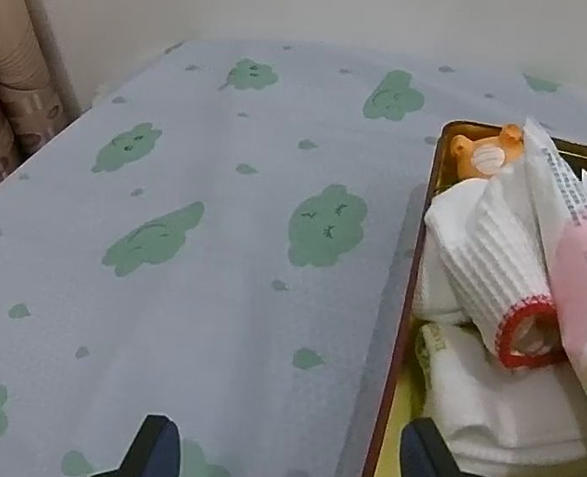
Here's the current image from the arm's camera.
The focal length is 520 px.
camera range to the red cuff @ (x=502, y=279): 17.2 cm
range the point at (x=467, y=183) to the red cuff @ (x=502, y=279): 6.0 cm
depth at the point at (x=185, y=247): 28.8 cm
